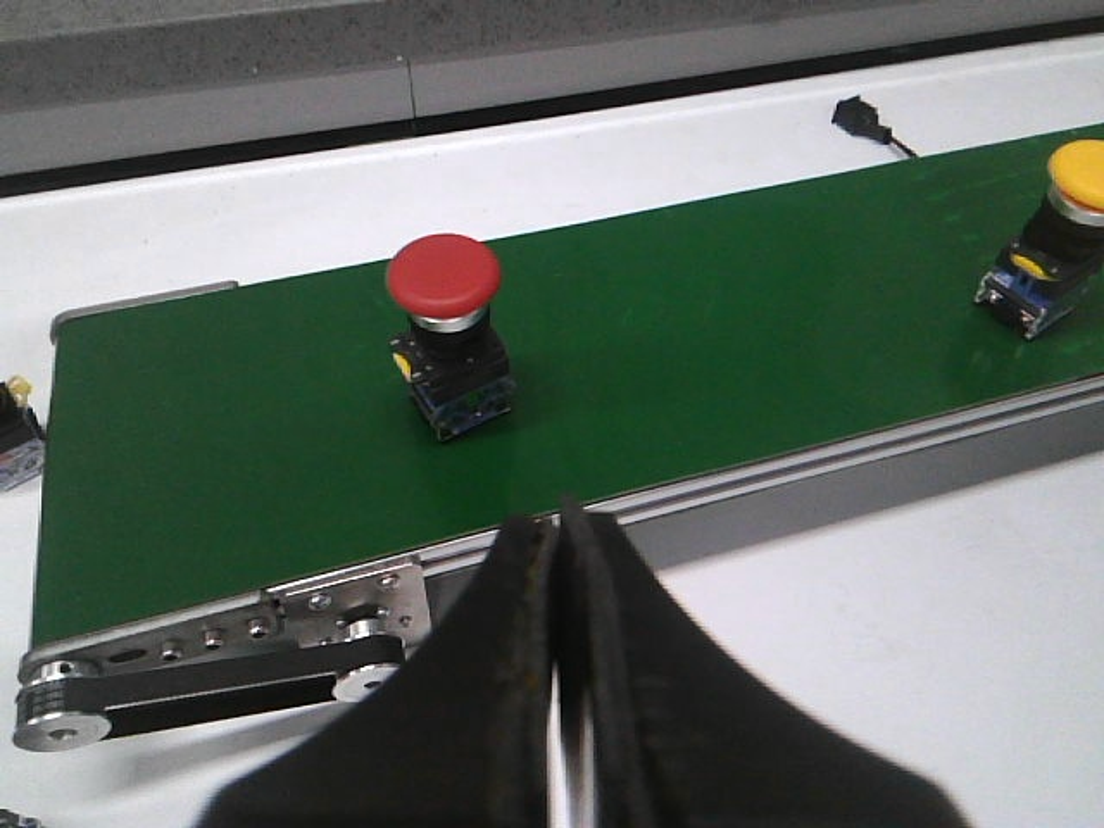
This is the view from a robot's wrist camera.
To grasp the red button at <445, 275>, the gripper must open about 3.7 centimeters.
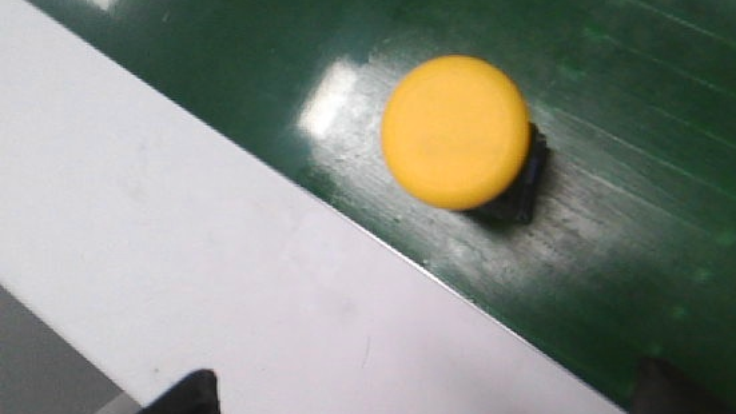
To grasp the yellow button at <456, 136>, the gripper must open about 3.7 centimeters.
